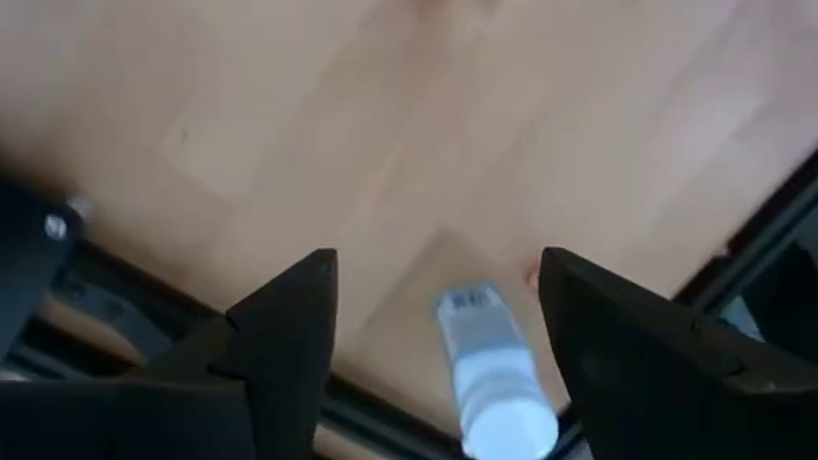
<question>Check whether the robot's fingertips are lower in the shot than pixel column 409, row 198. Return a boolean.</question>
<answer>true</answer>
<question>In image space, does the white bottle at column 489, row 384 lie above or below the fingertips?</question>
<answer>below</answer>
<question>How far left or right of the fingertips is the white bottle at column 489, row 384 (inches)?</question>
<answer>1.3 right</answer>
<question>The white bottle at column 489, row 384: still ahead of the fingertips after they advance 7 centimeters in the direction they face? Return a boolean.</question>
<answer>true</answer>
